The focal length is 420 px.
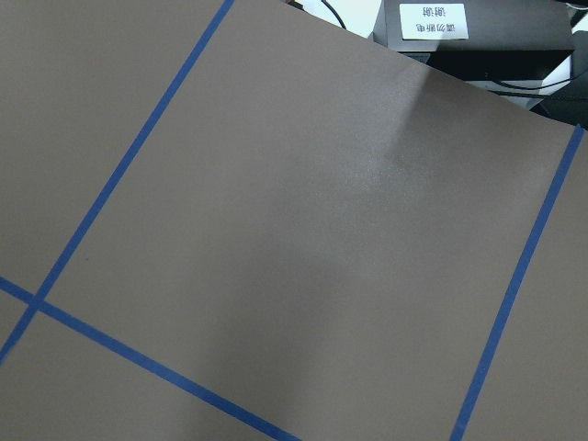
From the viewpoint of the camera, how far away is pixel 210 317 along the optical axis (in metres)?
0.399

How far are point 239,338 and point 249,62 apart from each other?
0.947 feet

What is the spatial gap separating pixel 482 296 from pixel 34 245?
1.433ft

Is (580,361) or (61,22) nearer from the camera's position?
(580,361)

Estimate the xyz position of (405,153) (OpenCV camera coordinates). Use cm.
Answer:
(11.5, -6.7, 43.7)

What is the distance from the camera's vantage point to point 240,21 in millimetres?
470

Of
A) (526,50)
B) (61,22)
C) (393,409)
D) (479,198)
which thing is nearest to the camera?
(393,409)

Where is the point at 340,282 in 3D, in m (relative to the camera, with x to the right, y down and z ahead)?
(0.044, 0.061, 0.408)

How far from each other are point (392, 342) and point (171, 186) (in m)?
0.263

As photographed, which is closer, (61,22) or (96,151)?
(96,151)

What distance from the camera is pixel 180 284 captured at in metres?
0.406

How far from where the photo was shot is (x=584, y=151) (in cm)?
44.0

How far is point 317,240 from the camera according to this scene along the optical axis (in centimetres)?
41.7

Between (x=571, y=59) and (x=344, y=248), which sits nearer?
(x=344, y=248)

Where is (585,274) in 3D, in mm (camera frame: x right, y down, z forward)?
(284, 54, 412)

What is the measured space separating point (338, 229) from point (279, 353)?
5.14 inches

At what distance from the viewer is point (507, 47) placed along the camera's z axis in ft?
1.662

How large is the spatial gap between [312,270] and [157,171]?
0.186 m

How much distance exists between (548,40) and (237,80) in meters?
0.378

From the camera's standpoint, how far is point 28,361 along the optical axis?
389mm

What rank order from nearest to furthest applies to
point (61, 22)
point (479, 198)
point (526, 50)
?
1. point (479, 198)
2. point (61, 22)
3. point (526, 50)

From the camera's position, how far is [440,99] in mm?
451

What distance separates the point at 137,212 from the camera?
0.421 meters
